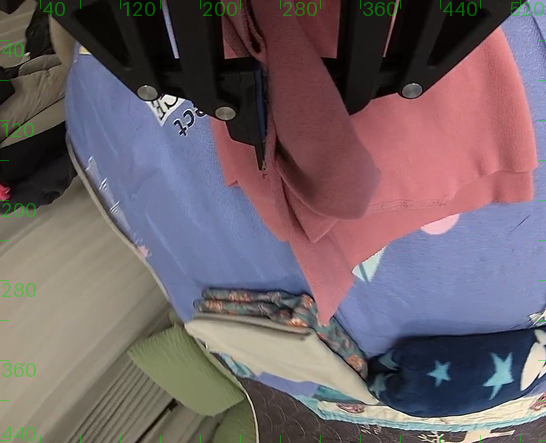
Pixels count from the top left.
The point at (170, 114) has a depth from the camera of 22 centimeters.
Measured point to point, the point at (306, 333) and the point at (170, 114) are 25 centimeters apart.
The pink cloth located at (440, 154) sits 13 centimeters from the camera.
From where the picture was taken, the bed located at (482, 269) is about 16 centimeters away.
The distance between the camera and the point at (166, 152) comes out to 25 centimeters.
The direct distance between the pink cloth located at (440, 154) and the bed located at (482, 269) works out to 12 centimeters.
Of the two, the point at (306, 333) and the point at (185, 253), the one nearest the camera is the point at (306, 333).
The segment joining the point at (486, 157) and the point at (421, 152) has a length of 5 centimeters.
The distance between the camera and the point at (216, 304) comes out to 33 centimeters.
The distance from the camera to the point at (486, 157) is 12 centimeters.
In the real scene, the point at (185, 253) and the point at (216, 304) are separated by 8 centimeters, point to point.
